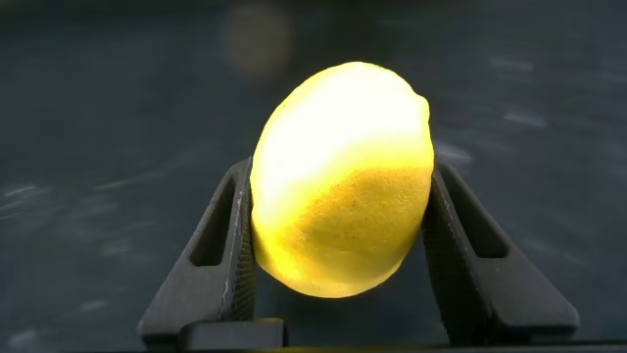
The z-distance from the camera to the spot at pixel x=605, y=219 is 21.9cm.
The range from the camera to the spot at pixel x=424, y=216 is 10.0cm.
Seen from the camera, the spot at pixel x=145, y=163 lies at a depth of 16.8cm.
